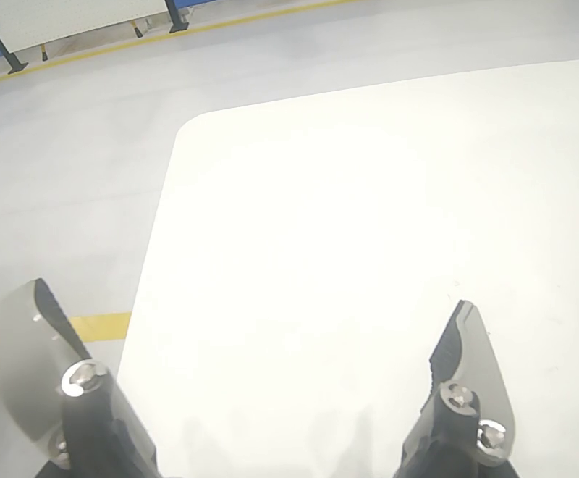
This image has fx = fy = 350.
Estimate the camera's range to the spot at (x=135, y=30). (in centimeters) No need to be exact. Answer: 290 cm
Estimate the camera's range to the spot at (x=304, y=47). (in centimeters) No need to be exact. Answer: 227 cm
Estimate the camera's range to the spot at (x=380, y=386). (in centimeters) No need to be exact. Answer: 25 cm
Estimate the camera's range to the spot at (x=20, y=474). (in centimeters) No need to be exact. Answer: 92 cm
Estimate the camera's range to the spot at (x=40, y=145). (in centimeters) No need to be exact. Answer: 203 cm
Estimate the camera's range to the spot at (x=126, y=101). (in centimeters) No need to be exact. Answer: 220 cm
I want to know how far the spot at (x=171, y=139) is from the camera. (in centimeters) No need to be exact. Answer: 183 cm
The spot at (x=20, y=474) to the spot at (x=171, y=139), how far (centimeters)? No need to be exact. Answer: 155 cm
